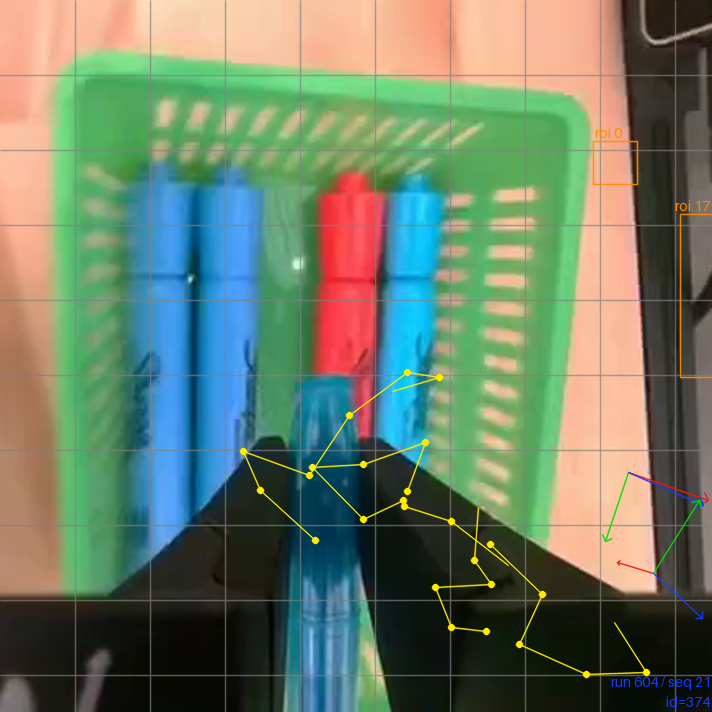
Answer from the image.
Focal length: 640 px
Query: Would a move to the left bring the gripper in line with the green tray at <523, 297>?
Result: no
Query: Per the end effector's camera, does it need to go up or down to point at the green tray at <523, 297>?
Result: up
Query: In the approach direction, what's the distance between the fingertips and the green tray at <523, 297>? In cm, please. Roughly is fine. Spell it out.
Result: six centimetres
